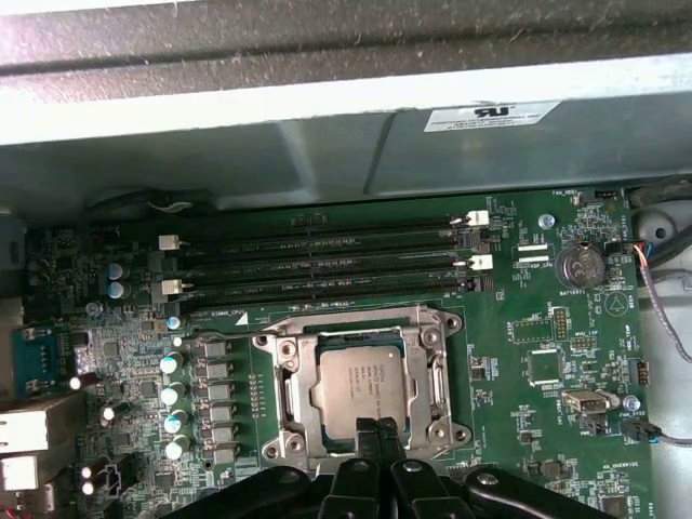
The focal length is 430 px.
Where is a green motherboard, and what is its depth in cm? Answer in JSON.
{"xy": [532, 319], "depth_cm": 21.4}
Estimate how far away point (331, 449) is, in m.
0.205
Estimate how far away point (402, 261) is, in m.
0.210
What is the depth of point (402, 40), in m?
0.063
